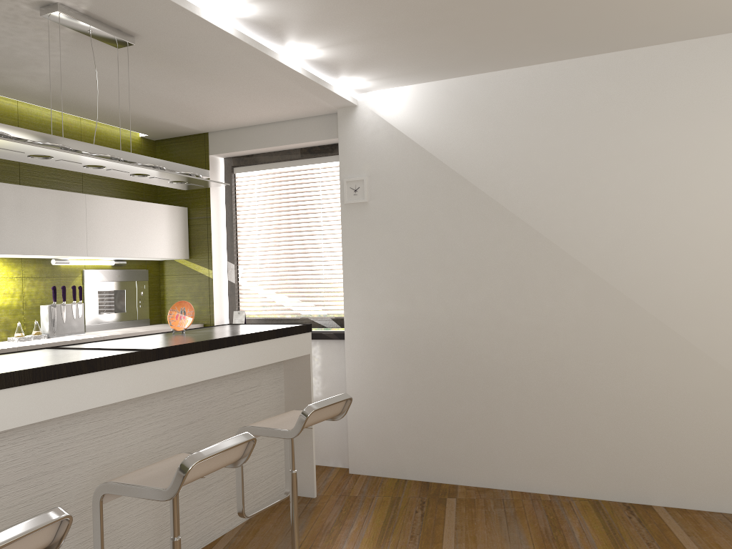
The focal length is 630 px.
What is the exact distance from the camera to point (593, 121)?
3926mm

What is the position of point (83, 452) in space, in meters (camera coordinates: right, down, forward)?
(-1.21, 0.76, 2.72)

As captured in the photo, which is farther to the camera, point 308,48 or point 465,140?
point 465,140

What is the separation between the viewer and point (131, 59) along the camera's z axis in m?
3.50

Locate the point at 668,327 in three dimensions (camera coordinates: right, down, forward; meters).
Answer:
(1.80, 0.32, 3.76)

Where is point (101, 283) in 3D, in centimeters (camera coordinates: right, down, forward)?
(-203, 7, 486)

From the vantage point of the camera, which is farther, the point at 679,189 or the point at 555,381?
the point at 555,381

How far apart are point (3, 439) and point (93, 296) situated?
8.36ft

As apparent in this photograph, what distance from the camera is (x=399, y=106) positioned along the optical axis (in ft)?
14.6

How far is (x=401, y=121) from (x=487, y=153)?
2.19ft

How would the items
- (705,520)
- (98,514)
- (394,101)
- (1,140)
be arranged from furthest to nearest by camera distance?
(394,101), (705,520), (1,140), (98,514)

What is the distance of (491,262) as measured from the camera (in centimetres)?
419

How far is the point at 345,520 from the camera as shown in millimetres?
3723

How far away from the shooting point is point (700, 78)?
369 cm

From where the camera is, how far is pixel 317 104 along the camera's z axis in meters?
4.50

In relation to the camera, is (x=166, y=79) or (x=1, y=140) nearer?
(x=1, y=140)

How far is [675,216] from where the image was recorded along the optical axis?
3.74 meters

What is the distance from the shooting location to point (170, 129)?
16.7 ft

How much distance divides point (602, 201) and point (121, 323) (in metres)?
3.68

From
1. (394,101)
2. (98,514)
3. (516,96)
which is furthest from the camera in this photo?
(394,101)

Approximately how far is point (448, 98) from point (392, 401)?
7.00 ft

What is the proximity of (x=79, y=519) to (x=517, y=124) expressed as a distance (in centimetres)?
330

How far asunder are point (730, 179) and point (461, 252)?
1627 mm
